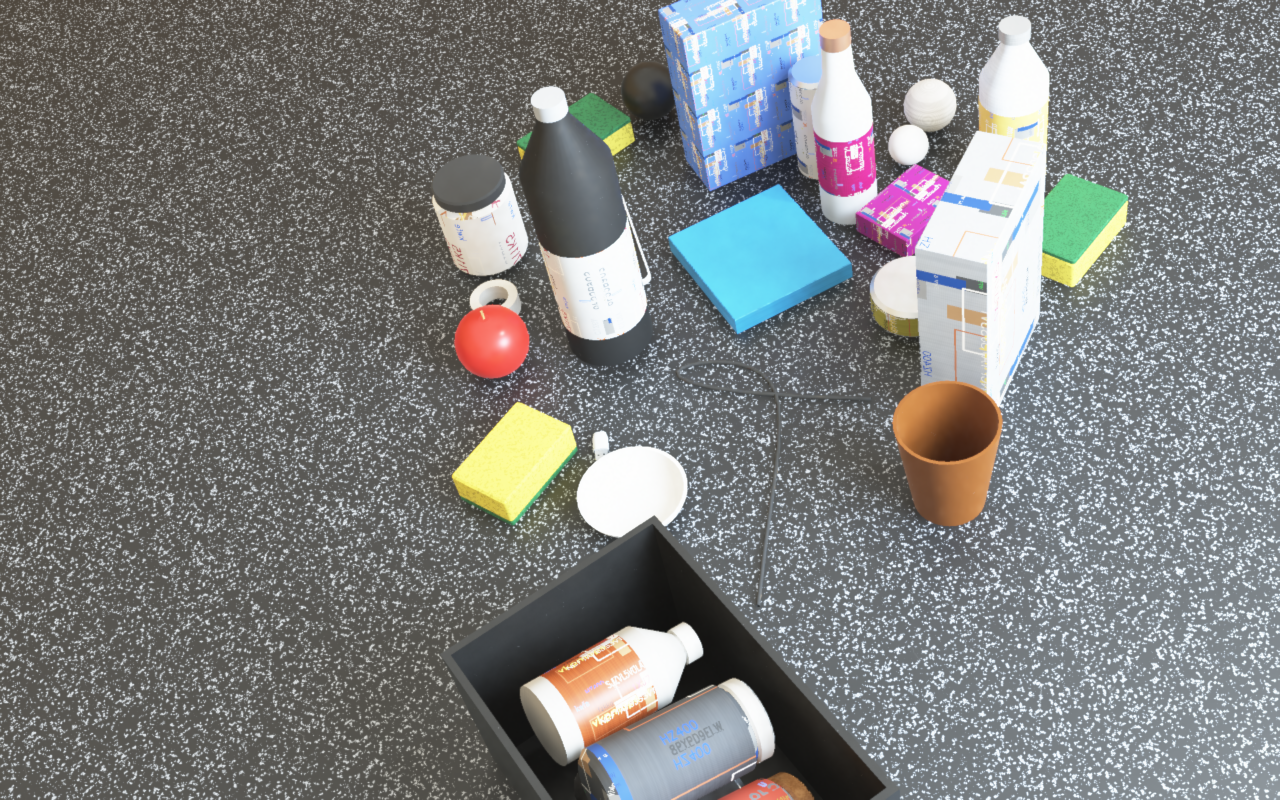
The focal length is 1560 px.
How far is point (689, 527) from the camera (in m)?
1.44
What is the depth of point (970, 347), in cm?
137.0
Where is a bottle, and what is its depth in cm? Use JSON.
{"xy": [584, 235], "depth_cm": 144.7}
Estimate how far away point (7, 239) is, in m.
1.88
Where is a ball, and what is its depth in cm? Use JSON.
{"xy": [908, 145], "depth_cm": 166.8}
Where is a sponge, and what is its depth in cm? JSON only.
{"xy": [515, 463], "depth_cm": 147.3}
